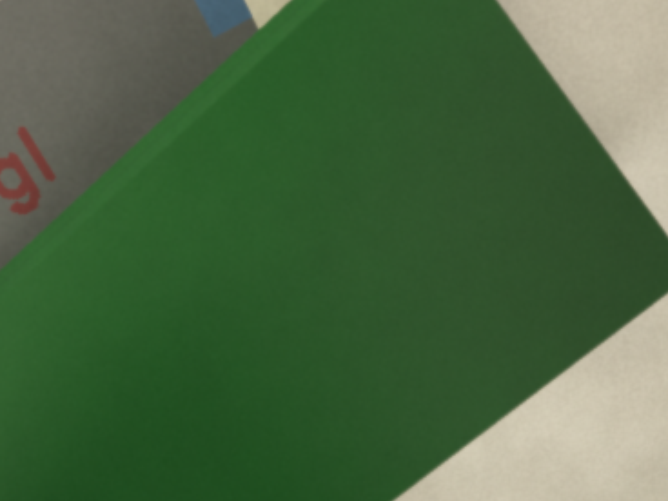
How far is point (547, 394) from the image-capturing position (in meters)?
0.142

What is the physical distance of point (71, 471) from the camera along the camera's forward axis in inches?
1.91

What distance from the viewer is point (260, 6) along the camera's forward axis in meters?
0.085

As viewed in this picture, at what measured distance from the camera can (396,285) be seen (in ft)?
0.157

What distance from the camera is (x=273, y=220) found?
0.045 metres

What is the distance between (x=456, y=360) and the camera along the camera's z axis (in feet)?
0.164
